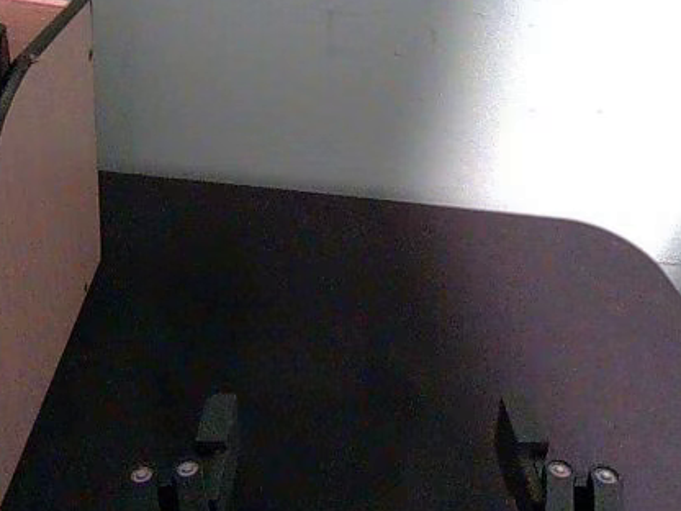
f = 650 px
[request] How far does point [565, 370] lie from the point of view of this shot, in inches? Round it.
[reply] Depth: 13 inches.
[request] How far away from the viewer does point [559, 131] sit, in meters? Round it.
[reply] About 0.42 meters from the camera.
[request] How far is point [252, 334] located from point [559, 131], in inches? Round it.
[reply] Around 10 inches.
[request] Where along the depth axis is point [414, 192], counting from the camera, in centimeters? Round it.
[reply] Close to 45 centimeters.
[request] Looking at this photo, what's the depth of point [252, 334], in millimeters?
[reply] 318 millimeters or so.
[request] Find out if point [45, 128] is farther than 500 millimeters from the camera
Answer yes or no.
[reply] No.
